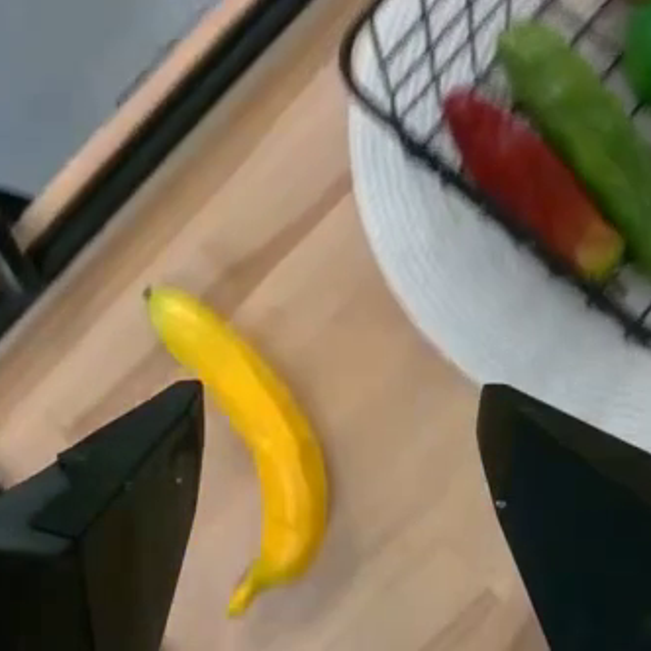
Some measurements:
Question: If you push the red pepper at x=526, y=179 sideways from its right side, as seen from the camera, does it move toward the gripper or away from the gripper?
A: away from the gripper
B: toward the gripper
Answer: B

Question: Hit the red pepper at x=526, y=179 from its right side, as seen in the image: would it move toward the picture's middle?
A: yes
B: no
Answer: A

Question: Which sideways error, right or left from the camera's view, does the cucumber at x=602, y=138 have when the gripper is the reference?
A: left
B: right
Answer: B

